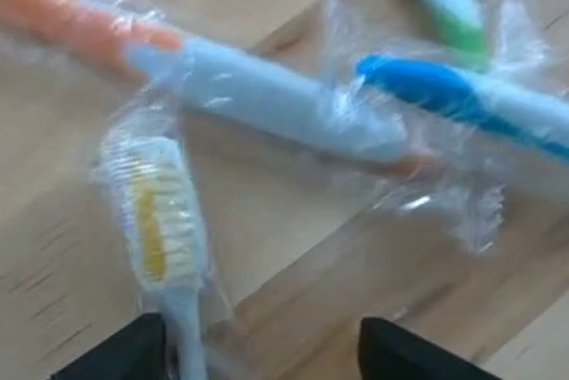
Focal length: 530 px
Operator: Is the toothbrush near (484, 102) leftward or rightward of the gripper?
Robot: right
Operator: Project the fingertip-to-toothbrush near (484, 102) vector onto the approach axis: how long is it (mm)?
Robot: 19
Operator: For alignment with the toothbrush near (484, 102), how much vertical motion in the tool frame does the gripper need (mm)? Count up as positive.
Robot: 48
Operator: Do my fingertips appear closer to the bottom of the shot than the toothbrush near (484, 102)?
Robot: yes
